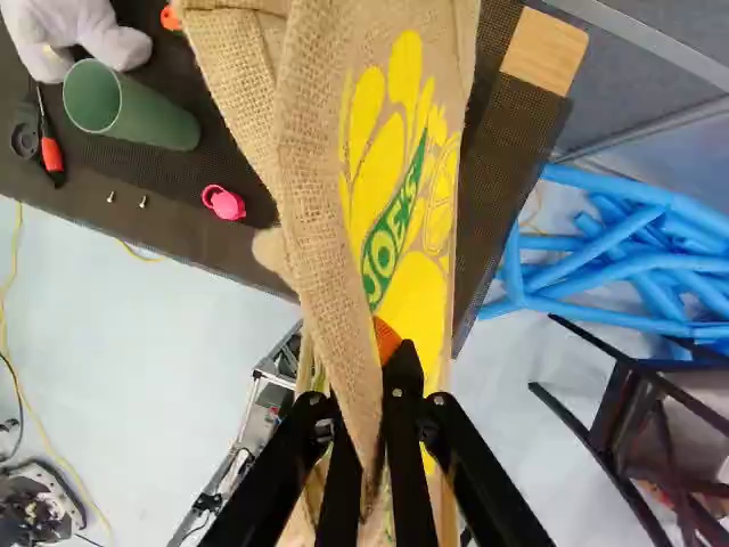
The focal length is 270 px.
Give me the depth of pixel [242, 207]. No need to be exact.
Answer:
50 cm.
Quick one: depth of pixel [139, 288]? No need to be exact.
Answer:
126 cm.
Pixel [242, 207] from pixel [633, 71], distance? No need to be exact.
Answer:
78 cm.
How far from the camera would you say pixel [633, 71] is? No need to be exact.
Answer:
49 cm.
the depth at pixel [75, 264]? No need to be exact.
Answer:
125 cm.
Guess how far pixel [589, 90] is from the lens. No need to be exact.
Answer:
60 cm.
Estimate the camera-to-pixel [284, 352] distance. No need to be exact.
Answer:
76 cm.
